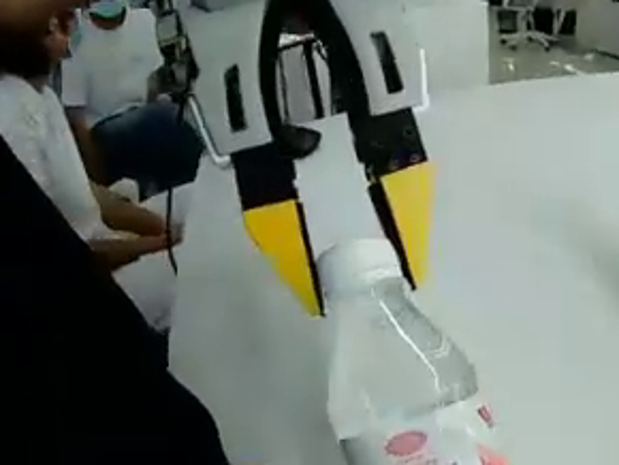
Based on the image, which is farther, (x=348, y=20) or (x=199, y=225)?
(x=199, y=225)

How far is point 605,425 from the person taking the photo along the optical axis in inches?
7.98

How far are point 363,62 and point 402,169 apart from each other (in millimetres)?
43

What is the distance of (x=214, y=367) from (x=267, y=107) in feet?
0.76

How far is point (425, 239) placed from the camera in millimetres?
169

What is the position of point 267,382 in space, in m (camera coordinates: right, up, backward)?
(-0.033, -0.103, -0.306)

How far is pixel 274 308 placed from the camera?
0.37 metres

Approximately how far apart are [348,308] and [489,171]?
38.0cm

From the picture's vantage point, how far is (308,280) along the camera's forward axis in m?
0.17

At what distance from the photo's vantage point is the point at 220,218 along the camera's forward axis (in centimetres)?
52.7

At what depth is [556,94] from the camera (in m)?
0.65

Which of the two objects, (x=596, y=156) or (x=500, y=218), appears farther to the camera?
(x=596, y=156)

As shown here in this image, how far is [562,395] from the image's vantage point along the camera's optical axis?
0.23 meters

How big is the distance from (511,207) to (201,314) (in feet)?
1.00

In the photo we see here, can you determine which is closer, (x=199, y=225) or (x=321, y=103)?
(x=199, y=225)

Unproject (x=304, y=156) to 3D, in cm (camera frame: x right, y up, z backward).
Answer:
(-1.0, 10.2, -61.3)

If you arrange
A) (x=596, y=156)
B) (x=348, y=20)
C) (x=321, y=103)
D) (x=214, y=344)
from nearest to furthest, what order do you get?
(x=348, y=20)
(x=214, y=344)
(x=596, y=156)
(x=321, y=103)

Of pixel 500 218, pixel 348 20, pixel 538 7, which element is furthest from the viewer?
pixel 538 7

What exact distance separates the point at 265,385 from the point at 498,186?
1.017 ft

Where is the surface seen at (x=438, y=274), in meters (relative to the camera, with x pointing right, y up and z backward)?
(0.104, -0.034, -0.354)

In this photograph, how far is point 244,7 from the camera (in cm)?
15.5

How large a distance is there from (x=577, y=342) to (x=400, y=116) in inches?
8.26

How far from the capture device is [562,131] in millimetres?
527
